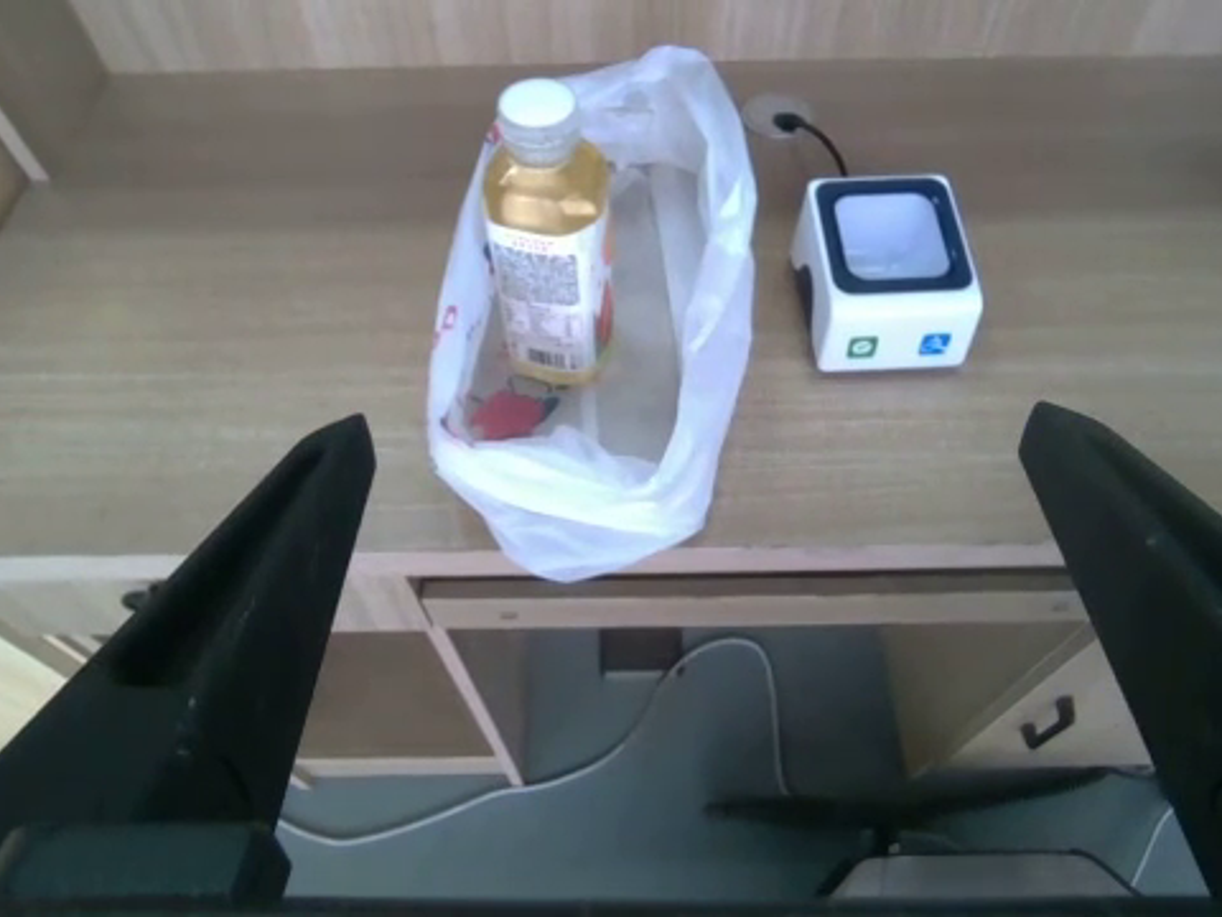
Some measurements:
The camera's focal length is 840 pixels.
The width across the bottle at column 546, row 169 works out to 0.06 m.
